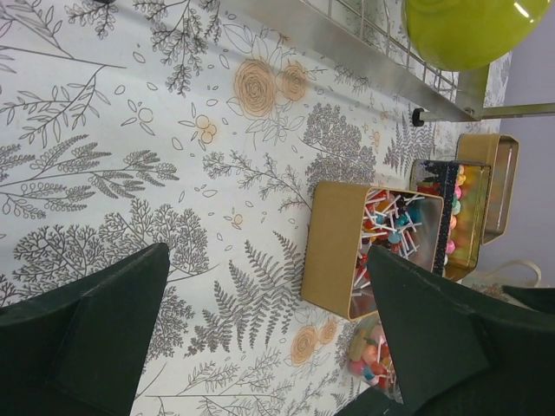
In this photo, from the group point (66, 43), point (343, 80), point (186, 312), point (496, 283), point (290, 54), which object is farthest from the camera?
point (496, 283)

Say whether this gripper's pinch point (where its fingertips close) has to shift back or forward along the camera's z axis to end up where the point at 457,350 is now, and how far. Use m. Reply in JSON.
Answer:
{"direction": "back", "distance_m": 0.071}

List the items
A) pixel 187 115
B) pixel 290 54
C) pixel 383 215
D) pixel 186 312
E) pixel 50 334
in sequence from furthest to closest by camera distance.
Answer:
pixel 383 215 > pixel 290 54 > pixel 186 312 > pixel 187 115 > pixel 50 334

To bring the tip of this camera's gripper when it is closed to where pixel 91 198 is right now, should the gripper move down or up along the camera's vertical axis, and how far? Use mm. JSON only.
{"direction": "up", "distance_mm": 25}

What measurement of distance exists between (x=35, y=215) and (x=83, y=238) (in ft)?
0.081

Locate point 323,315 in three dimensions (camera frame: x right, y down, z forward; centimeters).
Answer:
(5.3, 10.7, 34.6)

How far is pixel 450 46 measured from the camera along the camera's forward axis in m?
0.261

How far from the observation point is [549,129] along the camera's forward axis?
2.351ft

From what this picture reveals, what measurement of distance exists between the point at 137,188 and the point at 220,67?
0.306ft

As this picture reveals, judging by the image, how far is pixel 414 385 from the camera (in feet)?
0.331

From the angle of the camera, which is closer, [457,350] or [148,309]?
[457,350]

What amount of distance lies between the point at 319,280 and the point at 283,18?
0.676 ft

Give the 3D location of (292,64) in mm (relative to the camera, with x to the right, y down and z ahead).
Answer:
(17, -112, 259)

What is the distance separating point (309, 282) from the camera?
0.999 ft

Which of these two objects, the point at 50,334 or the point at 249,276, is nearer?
the point at 50,334

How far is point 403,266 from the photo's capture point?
0.113 meters

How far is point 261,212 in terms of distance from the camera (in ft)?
0.855

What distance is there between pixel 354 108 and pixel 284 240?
148mm

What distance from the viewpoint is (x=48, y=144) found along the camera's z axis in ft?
0.510

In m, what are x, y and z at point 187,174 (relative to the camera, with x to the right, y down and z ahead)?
(-0.051, -0.023, 0.210)

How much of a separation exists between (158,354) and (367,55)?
0.225 meters

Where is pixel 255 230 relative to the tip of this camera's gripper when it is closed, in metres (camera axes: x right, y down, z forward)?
(-0.010, -0.004, 0.109)

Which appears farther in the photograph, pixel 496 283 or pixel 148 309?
pixel 496 283

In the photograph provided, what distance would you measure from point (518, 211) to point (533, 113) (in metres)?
0.520

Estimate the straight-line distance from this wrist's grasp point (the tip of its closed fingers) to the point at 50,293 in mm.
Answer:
83

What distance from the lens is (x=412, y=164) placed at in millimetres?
444

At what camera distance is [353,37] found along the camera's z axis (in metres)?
0.180
